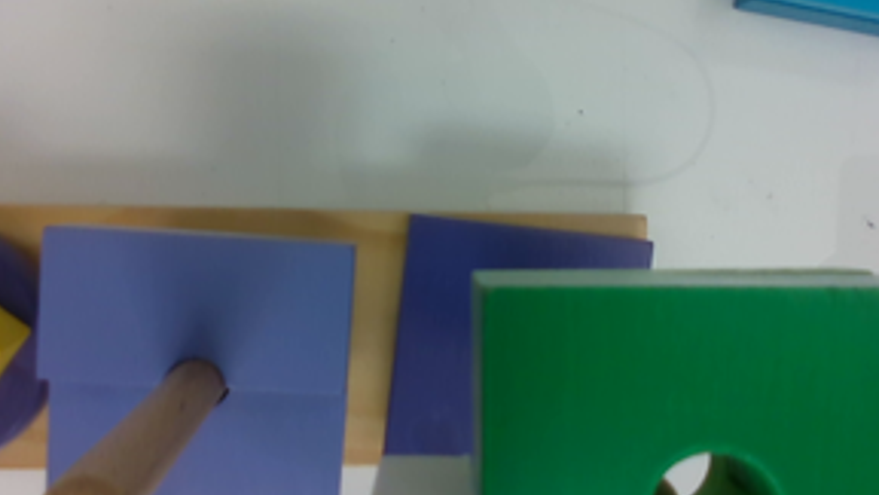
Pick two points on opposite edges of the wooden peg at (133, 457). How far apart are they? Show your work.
Physical span ≈ 1.3 cm
Opposite edges: (111, 435), (158, 482)
Apparent span = sqrt((158 - 111)^2 + (482 - 435)^2) = 66 px
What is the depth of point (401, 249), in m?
0.308
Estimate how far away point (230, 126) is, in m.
0.321
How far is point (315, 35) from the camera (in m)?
0.322
